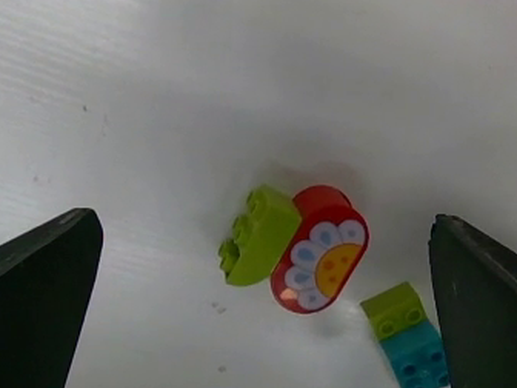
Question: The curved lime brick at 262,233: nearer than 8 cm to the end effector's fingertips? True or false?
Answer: false

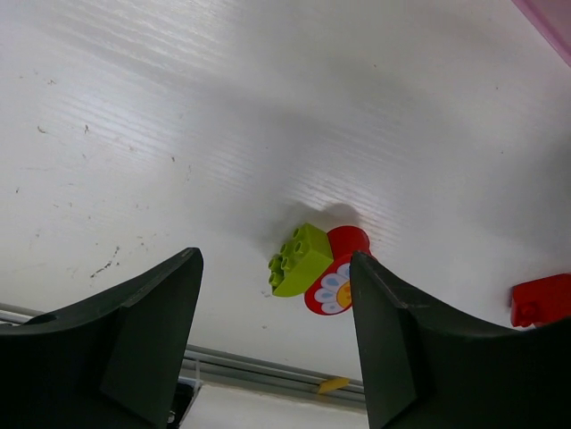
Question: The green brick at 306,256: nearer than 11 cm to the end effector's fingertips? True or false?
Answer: true

